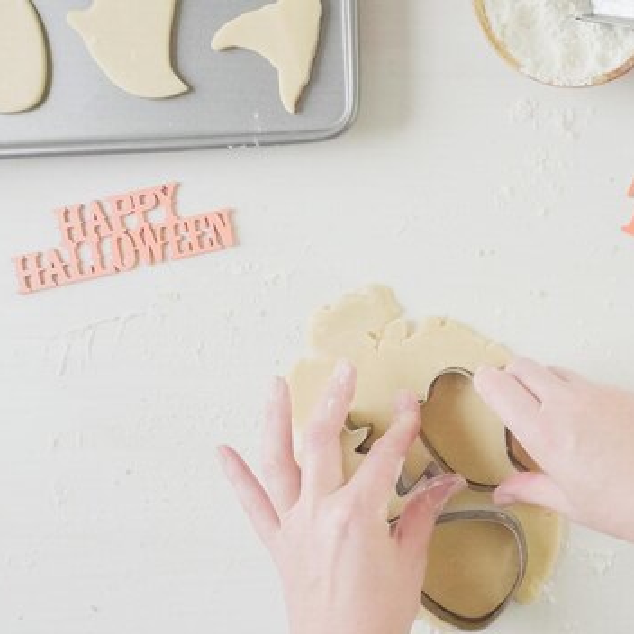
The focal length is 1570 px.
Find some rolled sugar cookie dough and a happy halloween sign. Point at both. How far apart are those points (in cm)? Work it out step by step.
Rolled sugar cookie dough: pixel (416, 370), depth ≈ 107.0 cm
Happy halloween sign: pixel (123, 238), depth ≈ 106.4 cm
Gap across the image ≈ 21.8 cm
Depth gap = 107.0 − 106.4 = 0.6 cm
Distance = √(gap across the image² + depth gap²) = √(21.8² + 0.6²) = 21.8 cm
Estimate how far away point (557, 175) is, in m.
1.076
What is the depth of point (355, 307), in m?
1.070
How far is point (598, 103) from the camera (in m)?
1.073
